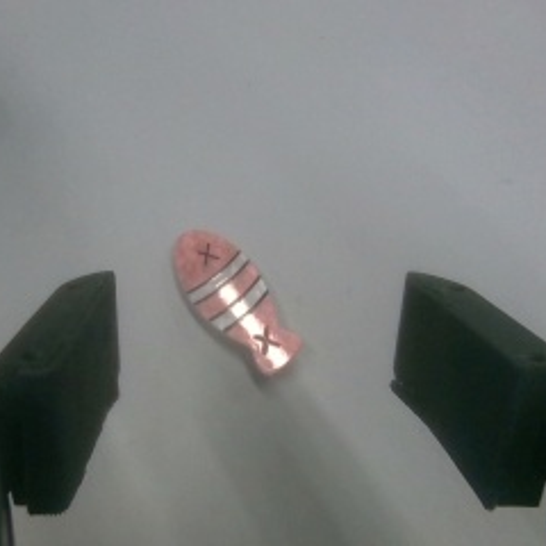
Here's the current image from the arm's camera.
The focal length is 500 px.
Operator: Can u tell how long the pink fish at 224,290 is
Measure in cm. Use a full sentence.
Robot: Measured end to end, the pink fish at 224,290 is approximately 5.6 centimeters.
